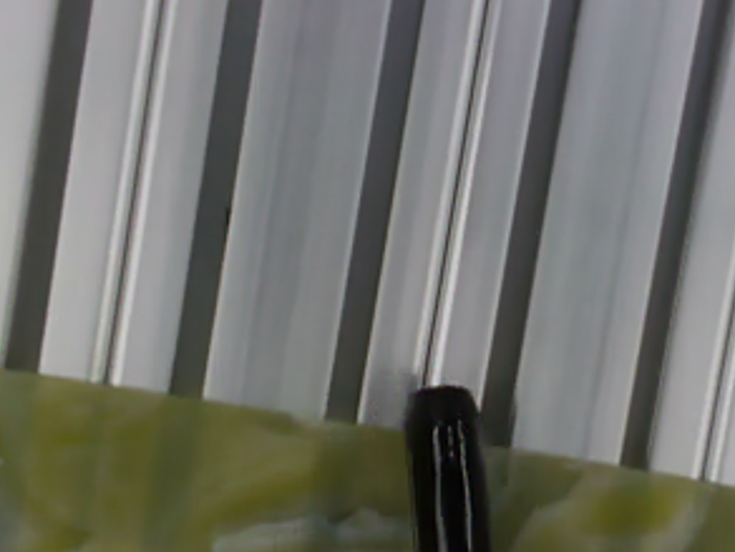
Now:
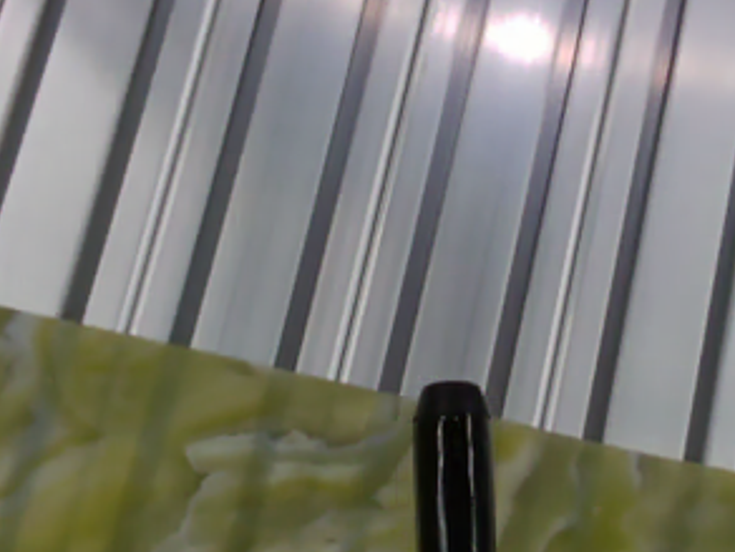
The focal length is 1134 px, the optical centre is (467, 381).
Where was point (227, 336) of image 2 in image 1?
[254, 380]
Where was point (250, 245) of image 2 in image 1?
[276, 235]
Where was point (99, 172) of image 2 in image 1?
[33, 130]
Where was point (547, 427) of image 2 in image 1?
[711, 477]
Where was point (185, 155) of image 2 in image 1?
[163, 93]
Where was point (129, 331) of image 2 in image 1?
[109, 380]
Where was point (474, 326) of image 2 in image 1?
[608, 337]
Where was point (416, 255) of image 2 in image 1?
[521, 235]
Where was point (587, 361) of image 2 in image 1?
out of view
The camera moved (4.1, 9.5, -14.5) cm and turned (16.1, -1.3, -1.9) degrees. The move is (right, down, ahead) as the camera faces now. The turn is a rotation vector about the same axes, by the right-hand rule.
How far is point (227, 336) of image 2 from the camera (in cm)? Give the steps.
In image 1: (254, 380)
Lens distortion: small
Corrected for the turn = (254, 380) rotated by (-16.1, 1.3, 1.9) degrees = (268, 699)
Parallax in y = 699 - 336 = 363 px
Pixels from centre = 699 - 381 = 318 px
Depth = (focal length * move down - pixels from centre * move ahead) / parallax = (1134 * 9.5 - 318 * (-14.5)) / 363 = (10773 - (-4611)) / 363 = 15384 / 363 = 42.4 cm
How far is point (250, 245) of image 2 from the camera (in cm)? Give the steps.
In image 1: (276, 235)
Lens distortion: small
Corrected for the turn = (276, 235) rotated by (-16.1, 1.3, 1.9) degrees = (302, 550)
Parallax in y = 550 - 245 = 305 px
Pixels from centre = 550 - 381 = 169 px
Depth = (focal length * move down - pixels from centre * move ahead) / parallax = (1134 * 9.5 - 169 * (-14.5)) / 305 = (10773 - (-2450.5)) / 305 = 13223.5 / 305 = 43.4 cm
